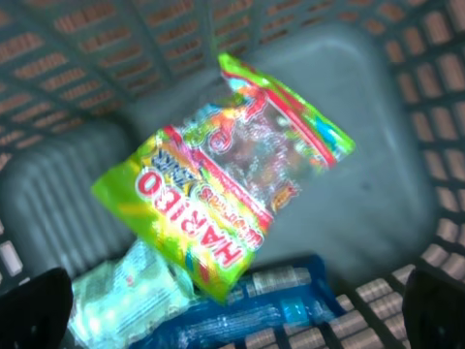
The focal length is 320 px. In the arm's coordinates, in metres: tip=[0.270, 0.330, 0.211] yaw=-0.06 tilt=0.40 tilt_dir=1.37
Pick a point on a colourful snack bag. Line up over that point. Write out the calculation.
Colourful snack bag: pixel (198, 190)
Going straight down, the gripper lands at: (219, 205)
Error right in the image ~ -0.018 m
Error up in the image ~ 0.012 m
Image right, in the arm's axes = (cos(yaw), sin(yaw)) = (cos(-0.06), sin(-0.06)) = (0.998, -0.060)
Image up, in the arm's axes = (-sin(yaw), cos(yaw)) = (0.060, 0.998)
Move = error right * image right + error up * image up = -0.018 * (0.998, -0.060) + 0.012 * (0.060, 0.998) = (-0.017, 0.013) m
Goal = tip + move = (0.270, 0.330) + (-0.017, 0.013) = (0.253, 0.343) m
Length of the move = sqrt((-0.017)**2 + 0.013**2) = 0.021 m
Already lined up (within 0.02 m)? 0.021 >= 0.02, so no
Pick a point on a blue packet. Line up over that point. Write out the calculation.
Blue packet: pixel (282, 296)
Going straight down, the gripper lands at: (219, 205)
Error right in the image ~ 0.053 m
Error up in the image ~ -0.076 m
Image right, in the arm's axes = (cos(yaw), sin(yaw)) = (cos(-0.06), sin(-0.06)) = (0.998, -0.060)
Image up, in the arm's axes = (-sin(yaw), cos(yaw)) = (0.060, 0.998)
Move = error right * image right + error up * image up = 0.053 * (0.998, -0.060) + (-0.076) * (0.060, 0.998) = (0.048, -0.079) m
Goal = tip + move = (0.270, 0.330) + (0.048, -0.079) = (0.318, 0.251) m
Length of the move = sqrt(0.048**2 + (-0.079)**2) = 0.092 m
Already lined up (within 0.02 m)? 0.092 >= 0.02, so no
